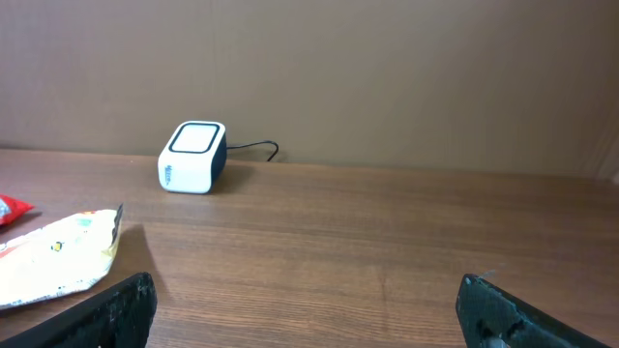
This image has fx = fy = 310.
- How far do the fingertips need to slide left or right to match up with the snack bag at (56, 260)? I need it in m.
- For the snack bag at (56, 260): 0.250 m left.
- Quick one: depth of the snack bag at (56, 260)? I need it in m.
- Roughly 0.310 m from the viewpoint.
